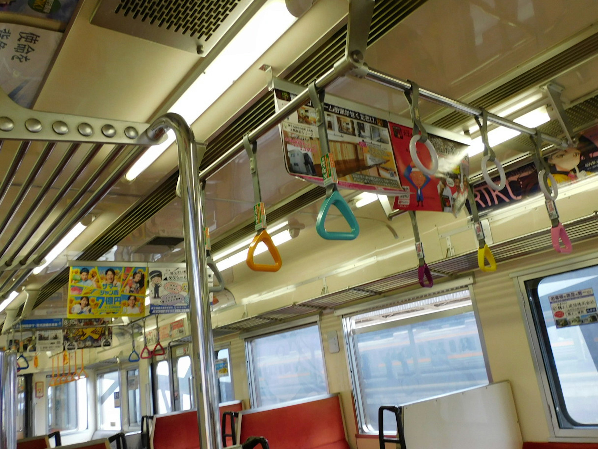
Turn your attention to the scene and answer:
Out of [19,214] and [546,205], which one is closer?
[546,205]

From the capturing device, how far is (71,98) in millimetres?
2759

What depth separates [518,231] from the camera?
14.2ft

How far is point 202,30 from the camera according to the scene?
223 cm

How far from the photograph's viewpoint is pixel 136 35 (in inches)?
88.3

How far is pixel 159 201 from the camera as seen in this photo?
14.0 ft

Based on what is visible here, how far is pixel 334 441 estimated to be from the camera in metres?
5.89

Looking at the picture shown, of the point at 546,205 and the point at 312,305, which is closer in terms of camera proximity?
the point at 546,205

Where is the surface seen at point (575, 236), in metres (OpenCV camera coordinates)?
(2.19, 0.09, 3.80)

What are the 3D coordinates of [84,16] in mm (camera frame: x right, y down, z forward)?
(-936, -908, 2182)

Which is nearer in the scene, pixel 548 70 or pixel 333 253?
pixel 548 70

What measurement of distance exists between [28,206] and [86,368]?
1122 centimetres

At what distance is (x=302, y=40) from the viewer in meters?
2.45

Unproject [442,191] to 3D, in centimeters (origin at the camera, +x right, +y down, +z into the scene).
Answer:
(85, -20, 288)

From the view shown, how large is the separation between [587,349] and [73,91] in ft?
14.1

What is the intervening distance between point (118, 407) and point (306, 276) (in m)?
8.38

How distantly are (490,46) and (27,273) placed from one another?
2697 mm

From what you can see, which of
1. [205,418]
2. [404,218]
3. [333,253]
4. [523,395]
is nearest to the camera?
[205,418]

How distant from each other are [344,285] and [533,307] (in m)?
2.45

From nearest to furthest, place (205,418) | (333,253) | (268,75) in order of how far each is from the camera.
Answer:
(205,418), (268,75), (333,253)

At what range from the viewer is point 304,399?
229 inches

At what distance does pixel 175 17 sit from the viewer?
2.14 meters

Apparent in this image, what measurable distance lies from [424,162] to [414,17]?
739 millimetres
